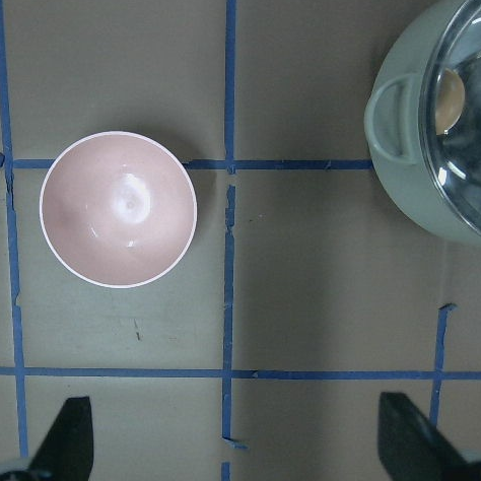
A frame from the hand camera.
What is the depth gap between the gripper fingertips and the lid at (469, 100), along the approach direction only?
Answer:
The forward distance from the fingertips along the gripper's pointing direction to the lid at (469, 100) is 12.0 inches.
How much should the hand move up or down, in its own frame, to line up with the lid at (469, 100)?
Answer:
The TCP, moving up or down in the end effector's frame to center on the lid at (469, 100), needs to go 6.1 inches up.
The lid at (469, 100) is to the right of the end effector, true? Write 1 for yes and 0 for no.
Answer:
1
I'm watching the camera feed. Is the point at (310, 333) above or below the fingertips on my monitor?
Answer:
The point at (310, 333) appears above the fingertips in the picture.
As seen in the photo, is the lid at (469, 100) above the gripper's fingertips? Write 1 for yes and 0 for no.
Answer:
1.
